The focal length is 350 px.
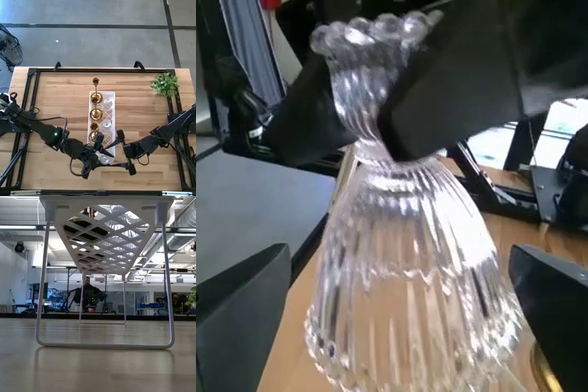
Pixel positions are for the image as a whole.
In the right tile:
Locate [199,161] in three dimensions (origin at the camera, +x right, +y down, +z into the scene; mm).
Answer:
(-1280, -229, 2267)

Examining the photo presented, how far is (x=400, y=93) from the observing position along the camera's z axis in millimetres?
69

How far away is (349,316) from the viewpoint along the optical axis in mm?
96

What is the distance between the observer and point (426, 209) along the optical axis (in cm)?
10.2

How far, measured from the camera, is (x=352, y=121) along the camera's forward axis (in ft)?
0.302

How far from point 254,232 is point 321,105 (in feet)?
5.817

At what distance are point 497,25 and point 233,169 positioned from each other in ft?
7.898

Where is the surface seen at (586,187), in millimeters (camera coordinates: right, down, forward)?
(294, -13, 548)

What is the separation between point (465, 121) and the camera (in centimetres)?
8.0

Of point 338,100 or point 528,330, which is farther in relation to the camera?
point 528,330

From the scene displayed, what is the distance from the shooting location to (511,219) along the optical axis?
583mm

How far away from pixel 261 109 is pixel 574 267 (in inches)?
25.78

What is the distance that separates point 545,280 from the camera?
0.090 meters

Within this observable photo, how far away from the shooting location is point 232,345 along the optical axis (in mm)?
69

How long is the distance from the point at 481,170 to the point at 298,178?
181.8 cm

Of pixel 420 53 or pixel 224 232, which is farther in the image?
pixel 224 232

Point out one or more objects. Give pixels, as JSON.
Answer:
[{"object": "ribbed clear glass candle holder", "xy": [394, 250]}]

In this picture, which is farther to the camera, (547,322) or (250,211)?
(250,211)
